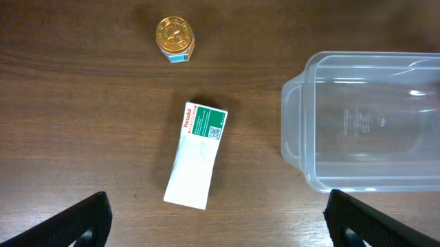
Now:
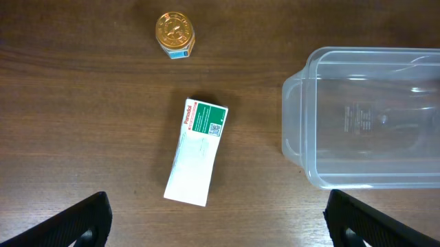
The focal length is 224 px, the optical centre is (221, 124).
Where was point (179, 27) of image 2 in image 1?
[179, 31]
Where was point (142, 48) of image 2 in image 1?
[142, 52]
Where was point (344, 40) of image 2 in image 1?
[342, 43]
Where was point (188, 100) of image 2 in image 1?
[187, 103]
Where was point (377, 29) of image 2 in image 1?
[375, 33]
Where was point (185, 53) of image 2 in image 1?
[185, 57]
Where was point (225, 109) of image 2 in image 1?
[225, 112]
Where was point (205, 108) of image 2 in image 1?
[205, 111]
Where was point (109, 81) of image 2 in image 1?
[109, 84]
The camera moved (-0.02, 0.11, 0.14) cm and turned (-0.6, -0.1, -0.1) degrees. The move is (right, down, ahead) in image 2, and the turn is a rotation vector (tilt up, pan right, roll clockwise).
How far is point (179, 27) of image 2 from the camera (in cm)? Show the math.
In image 1: (179, 31)
Lens distortion: small
Corrected for the turn = (179, 31) rotated by (0.6, 0.1, 0.1) degrees = (179, 28)
Parallax in y = 28 − 27 = 1 px, too small to triangulate
Depth by eye ≈ 23.8 cm
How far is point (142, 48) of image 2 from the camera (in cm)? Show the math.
In image 1: (142, 52)
Lens distortion: small
Corrected for the turn = (142, 52) rotated by (0.6, 0.1, 0.1) degrees = (142, 49)
Parallax in y = 49 − 48 = 1 px, too small to triangulate
Depth by eye ≈ 28.7 cm
